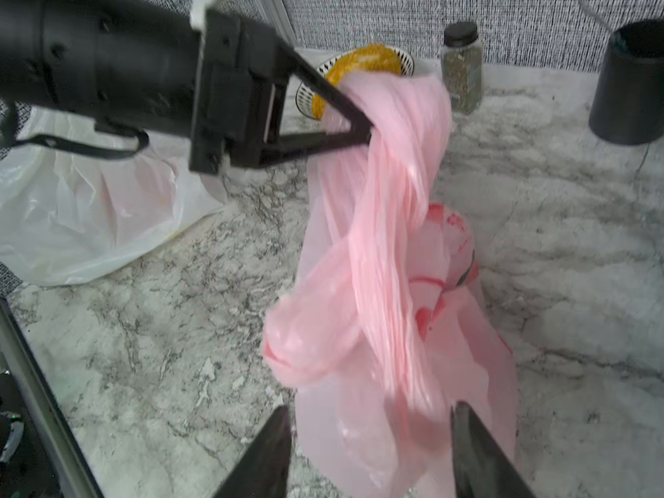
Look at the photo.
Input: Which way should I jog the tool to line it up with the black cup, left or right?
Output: Right.
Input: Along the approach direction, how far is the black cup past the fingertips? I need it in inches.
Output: About 11.8 in.
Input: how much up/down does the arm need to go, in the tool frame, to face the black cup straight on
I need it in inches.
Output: Just 2.7 in up.
